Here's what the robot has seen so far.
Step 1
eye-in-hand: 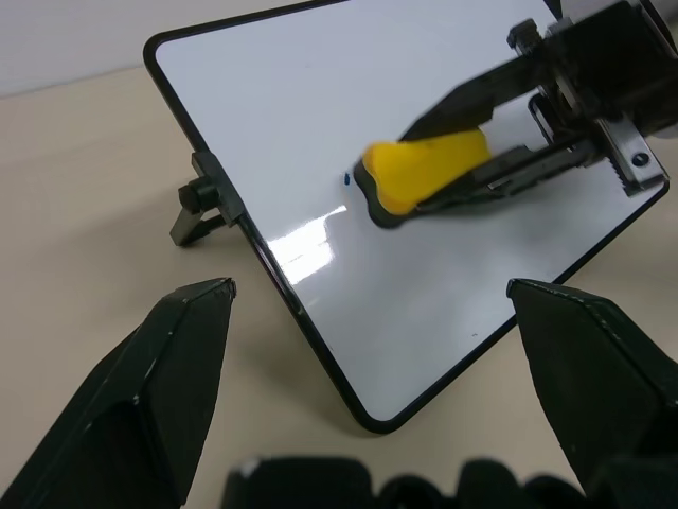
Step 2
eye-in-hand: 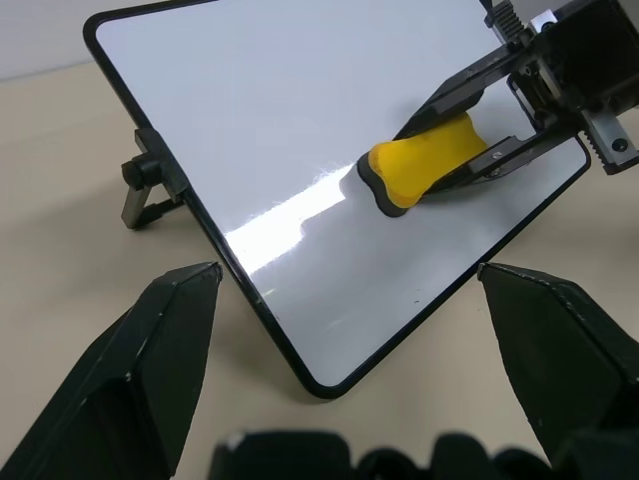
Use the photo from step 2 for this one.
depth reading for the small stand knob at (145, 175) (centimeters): 16.1
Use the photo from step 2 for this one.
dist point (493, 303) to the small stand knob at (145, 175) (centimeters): 13.8
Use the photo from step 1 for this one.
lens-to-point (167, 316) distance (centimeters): 7.3
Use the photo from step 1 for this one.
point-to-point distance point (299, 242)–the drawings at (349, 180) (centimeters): 4.0
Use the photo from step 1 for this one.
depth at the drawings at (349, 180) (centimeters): 19.9
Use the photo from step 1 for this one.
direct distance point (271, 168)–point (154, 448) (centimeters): 14.2
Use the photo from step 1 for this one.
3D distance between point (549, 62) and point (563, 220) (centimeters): 10.1
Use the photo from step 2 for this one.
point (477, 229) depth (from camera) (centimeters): 22.5
